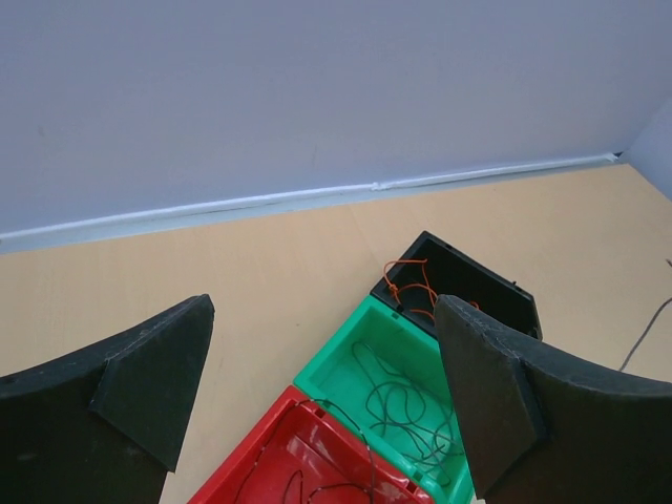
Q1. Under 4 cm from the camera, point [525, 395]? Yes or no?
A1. no

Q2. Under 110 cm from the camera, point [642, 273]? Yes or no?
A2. yes

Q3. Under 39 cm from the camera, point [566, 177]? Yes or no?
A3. no

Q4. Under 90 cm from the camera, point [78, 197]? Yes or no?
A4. yes

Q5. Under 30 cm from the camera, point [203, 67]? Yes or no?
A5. no

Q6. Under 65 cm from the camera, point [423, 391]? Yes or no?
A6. yes

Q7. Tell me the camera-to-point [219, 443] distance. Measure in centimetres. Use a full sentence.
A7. Relative to the camera, point [219, 443] sits at a depth of 37.5 cm.

